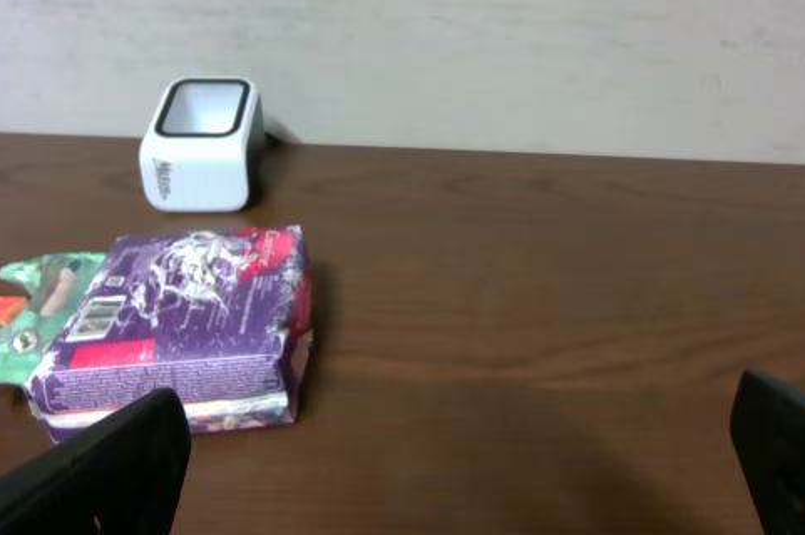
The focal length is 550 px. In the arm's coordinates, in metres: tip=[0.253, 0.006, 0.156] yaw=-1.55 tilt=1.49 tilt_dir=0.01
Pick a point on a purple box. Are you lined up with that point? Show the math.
Purple box: at (189, 323)
Where the gripper would land if it went straight down: below the image
Gap right in the image ≈ -0.125 m
Gap up in the image ≈ 0.147 m
Image right, in the arm's axes = (cos(yaw), sin(yaw)) = (cos(-1.55), sin(-1.55)) = (0.021, -1.000)
Image up, in the arm's axes = (-sin(yaw), cos(yaw)) = (1.000, 0.021)
Move = gap right × image right + gap up × image up = -0.125 × (0.021, -1.000) + 0.147 × (1.000, 0.021) = (0.144, 0.128) m
Target = tip + move = (0.253, 0.006) + (0.144, 0.128) = (0.397, 0.134) m
Distance to move = √(0.144² + 0.128²) = 0.193 m
Lined up (within 0.02 m)? 0.193 ≥ 0.02, so no
